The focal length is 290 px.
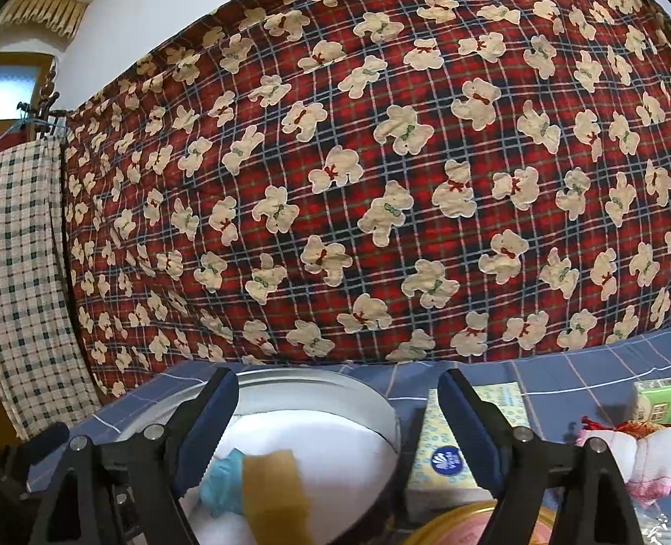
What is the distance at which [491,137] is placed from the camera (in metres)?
0.315

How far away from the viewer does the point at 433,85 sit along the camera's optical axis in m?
0.317

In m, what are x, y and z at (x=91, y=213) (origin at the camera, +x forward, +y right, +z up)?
(0.622, -0.708, 0.187)

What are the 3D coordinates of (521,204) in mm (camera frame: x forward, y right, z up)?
(324, 243, 94)

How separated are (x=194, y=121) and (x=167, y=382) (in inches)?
19.34

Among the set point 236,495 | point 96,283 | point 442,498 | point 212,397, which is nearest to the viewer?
point 212,397

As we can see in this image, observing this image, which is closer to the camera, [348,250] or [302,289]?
[348,250]

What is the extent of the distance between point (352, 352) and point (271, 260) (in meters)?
0.186

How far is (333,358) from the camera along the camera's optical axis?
449 millimetres

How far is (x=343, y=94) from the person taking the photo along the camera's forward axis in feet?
1.180

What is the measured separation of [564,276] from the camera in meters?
0.329

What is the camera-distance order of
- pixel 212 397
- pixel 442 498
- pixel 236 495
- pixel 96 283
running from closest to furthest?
pixel 212 397
pixel 442 498
pixel 236 495
pixel 96 283

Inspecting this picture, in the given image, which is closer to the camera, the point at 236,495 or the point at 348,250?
the point at 236,495

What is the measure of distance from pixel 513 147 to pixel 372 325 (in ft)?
1.050

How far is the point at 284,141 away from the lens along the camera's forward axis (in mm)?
388

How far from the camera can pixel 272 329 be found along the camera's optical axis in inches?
18.32

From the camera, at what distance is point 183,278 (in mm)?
494

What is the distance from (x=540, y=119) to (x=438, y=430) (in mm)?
404

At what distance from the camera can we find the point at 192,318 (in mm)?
538

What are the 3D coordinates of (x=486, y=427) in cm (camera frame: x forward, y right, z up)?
(7.1, 4.6, -4.5)

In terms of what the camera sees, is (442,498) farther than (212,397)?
Yes

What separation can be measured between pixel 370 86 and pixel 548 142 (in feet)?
0.846

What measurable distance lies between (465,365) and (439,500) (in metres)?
0.263
